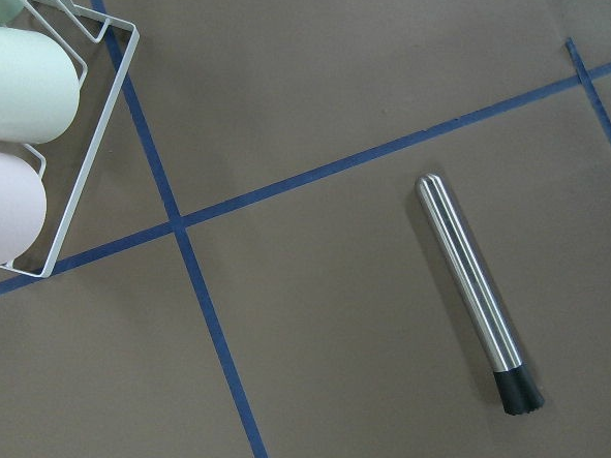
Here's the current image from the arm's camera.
Point to the cup rack, then give the depth in millimetres.
=> (91, 156), 403 mm
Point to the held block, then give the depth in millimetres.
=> Held block not found
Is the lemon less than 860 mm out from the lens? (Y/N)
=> No lemon in view
